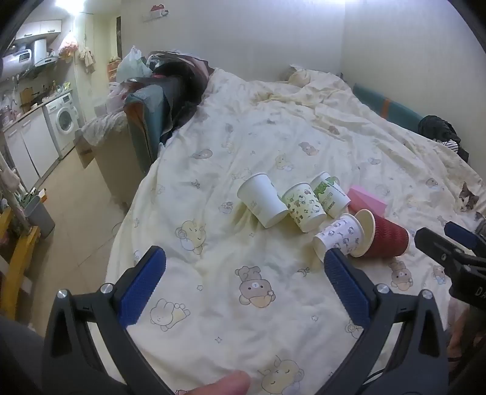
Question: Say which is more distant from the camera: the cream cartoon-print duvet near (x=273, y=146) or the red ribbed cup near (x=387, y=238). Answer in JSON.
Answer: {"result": "cream cartoon-print duvet"}

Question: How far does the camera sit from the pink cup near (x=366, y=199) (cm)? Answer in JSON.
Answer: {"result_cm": 34.4}

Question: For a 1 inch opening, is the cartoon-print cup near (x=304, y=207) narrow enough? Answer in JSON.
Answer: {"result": false}

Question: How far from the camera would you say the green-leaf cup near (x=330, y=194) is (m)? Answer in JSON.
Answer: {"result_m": 0.342}

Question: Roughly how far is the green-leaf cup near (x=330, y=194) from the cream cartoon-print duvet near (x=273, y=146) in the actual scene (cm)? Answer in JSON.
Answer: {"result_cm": 27.4}

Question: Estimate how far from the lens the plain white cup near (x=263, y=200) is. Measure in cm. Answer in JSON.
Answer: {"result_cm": 31.8}

